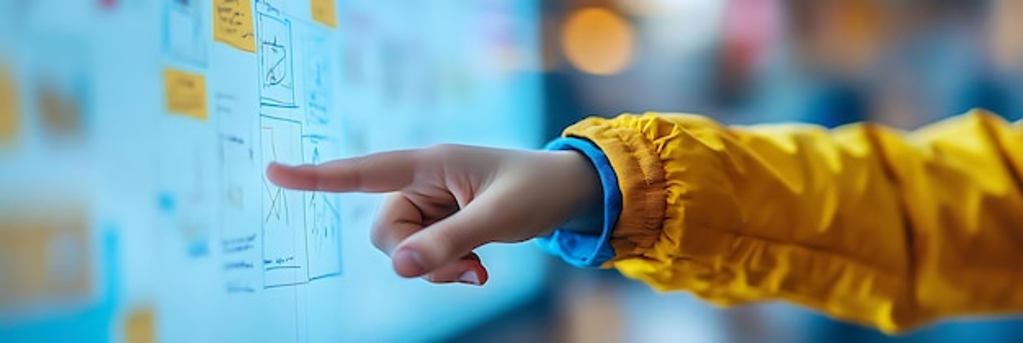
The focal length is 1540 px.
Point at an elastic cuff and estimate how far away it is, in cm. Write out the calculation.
Location: (612, 209)
Opposite edges: (582, 267), (592, 142)
Apparent size = sqrt((592 - 582)^2 + (267 - 142)^2) = 125 px
Real size ≈ 6.3 cm
Distance from the camera = focal length * real size / apparent size = 1540 * 6.3 / 125 = 77.6 cm
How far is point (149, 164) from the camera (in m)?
0.634
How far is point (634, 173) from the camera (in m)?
0.755
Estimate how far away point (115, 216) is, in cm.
62.3
